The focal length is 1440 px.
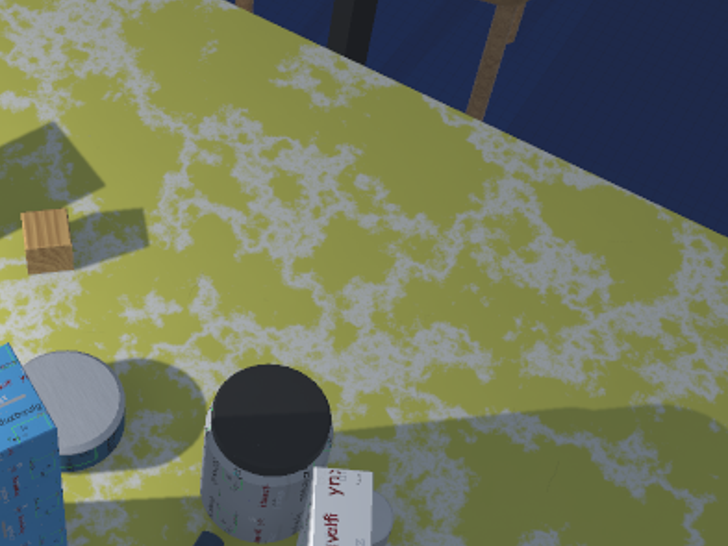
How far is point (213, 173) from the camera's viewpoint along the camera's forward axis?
1.169m

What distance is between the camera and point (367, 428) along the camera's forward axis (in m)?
1.051

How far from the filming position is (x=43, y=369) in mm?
1002

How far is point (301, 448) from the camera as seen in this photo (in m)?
0.907
